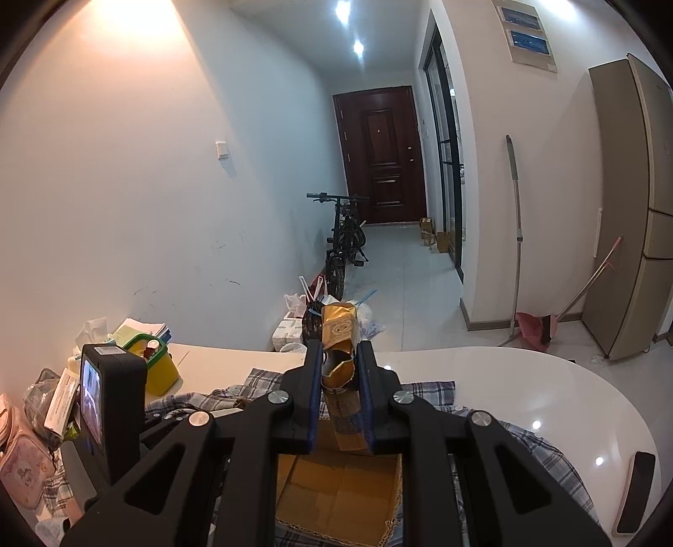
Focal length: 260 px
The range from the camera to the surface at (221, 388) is 44.2 cm.
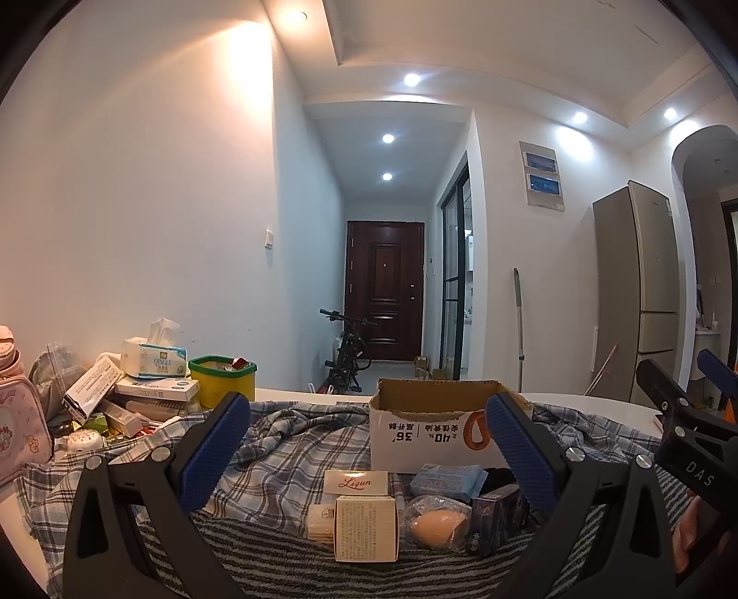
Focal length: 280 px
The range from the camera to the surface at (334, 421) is 46.2 cm.
